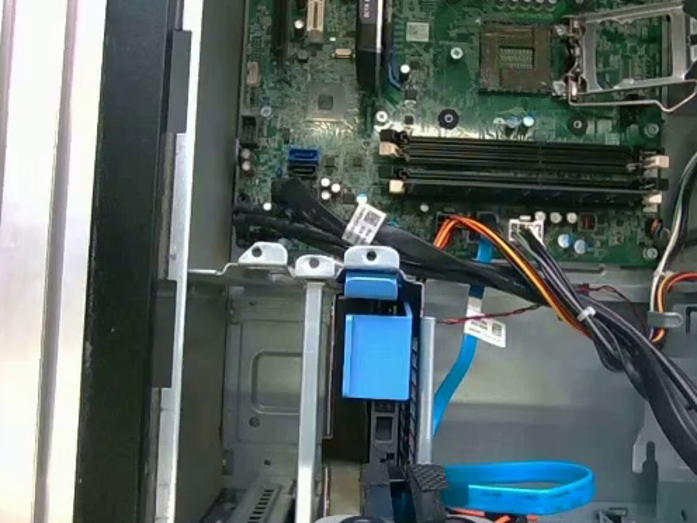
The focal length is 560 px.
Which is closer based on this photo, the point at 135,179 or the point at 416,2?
the point at 135,179

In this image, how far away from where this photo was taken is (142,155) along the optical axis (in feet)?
0.54

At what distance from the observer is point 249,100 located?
324mm

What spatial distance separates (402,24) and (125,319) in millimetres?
248

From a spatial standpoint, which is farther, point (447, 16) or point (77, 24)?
point (77, 24)

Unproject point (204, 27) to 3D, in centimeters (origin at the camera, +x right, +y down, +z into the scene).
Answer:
(-4.6, -7.5, 18.0)

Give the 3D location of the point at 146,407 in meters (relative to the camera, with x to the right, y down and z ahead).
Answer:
(-0.058, 0.042, 0.160)

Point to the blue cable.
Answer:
(509, 488)

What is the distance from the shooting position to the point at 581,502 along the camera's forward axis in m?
0.17

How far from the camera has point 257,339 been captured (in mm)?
330

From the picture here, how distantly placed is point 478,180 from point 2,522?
1.123 ft

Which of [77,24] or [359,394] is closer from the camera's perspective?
[359,394]

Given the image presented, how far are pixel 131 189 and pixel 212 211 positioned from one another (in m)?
0.10

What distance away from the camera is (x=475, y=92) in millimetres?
323

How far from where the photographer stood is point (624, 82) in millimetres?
309

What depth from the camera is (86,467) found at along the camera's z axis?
6.17 inches

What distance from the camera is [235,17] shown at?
0.30 metres

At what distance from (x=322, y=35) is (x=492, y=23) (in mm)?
99
